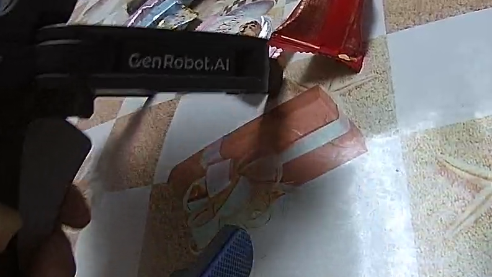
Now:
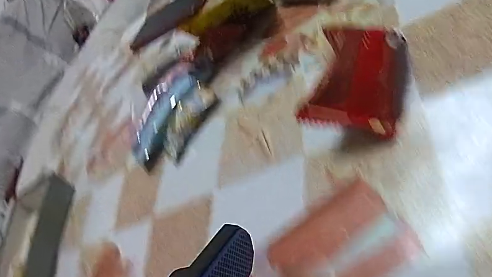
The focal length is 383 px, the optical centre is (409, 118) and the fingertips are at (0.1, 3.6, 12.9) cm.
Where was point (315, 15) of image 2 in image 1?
out of view
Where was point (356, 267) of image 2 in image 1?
[303, 164]
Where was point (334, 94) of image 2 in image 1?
[307, 20]
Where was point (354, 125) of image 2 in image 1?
[321, 48]
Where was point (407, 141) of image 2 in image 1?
[367, 64]
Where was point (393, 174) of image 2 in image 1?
[349, 88]
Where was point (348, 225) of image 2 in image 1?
[302, 128]
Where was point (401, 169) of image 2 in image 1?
[357, 85]
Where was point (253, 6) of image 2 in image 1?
out of view
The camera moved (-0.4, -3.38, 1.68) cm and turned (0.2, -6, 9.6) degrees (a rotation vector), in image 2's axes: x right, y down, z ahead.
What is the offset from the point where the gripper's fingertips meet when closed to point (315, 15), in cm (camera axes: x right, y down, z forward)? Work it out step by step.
Match in image 1: out of view, so can't triangulate
Depth: about 26.5 cm
Right of the camera: about -6.8 cm
Down from the camera: about -7.5 cm
Offset = (right, down, depth) - fingertips = (-6.8, -7.5, 26.5) - (0.1, 3.6, 12.9) = (-6.9, -11.1, 13.6) cm
Is that point where the fingertips would close? no
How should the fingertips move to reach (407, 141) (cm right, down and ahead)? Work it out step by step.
Match in image 1: (367, 64)
Lens distortion: small
With the camera's turn undone = (367, 64) rotated by (-0.2, 6, -9.6) degrees = (399, 70)
Disparity in y = 70 - 141 = -71 px
Pixels from centre = 70 - 118 = -48 px
Depth = (focal length * move down - pixels from centre * move ahead) / disparity = (383 * (-3.38) - (-48) * 1.68) / (-71) = (-1294.54 - (-80.64)) / (-71) = -1213.9 / (-71) = 17.1 cm
Right of the camera = (x - centre x) * depth / focal length = (407 - 409) * 17.1 / 383 = -0.1 cm
Down from the camera = (y - centre y) * depth / focal length = (141 - 118) * 17.1 / 383 = 1.0 cm
Offset = (right, down, depth) - fingertips = (-0.1, 1.0, 17.1) - (0.1, 3.6, 12.9) = (-0.2, -2.6, 4.2) cm
Is that point where the fingertips would close? no
